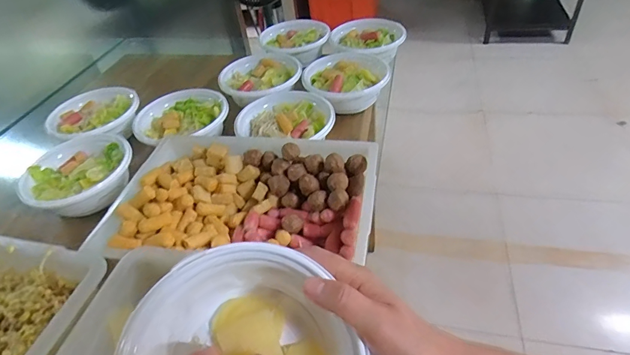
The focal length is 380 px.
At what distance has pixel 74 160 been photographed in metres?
0.651

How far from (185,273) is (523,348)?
47.39 inches

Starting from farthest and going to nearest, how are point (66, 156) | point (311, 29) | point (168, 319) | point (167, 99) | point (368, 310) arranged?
point (311, 29)
point (167, 99)
point (66, 156)
point (168, 319)
point (368, 310)

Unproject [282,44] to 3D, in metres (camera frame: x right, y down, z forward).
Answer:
(-0.073, -0.306, 0.881)

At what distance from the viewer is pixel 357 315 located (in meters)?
0.263

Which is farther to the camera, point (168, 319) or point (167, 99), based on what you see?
point (167, 99)

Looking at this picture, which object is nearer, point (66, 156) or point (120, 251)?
point (120, 251)

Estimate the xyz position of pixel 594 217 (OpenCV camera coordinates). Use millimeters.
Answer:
(1024, 148, 1407)

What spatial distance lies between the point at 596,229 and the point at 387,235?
0.763 metres

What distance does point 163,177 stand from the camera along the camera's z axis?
542 mm

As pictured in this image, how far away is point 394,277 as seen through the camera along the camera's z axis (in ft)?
4.212

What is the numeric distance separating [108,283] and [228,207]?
0.180 meters

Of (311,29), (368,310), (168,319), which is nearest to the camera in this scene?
(368,310)

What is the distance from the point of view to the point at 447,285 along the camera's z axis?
123.7 centimetres

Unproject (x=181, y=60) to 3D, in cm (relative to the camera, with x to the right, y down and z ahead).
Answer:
(-34.5, -30.1, 99.4)

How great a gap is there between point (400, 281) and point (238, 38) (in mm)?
1234

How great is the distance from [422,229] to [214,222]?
42.66 inches

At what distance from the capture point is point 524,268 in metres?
1.335

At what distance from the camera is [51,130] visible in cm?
70.5

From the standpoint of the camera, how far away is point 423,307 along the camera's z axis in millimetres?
1242

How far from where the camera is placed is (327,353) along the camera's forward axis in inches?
12.27

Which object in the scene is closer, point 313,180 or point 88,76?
point 313,180

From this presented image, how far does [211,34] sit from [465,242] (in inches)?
53.73
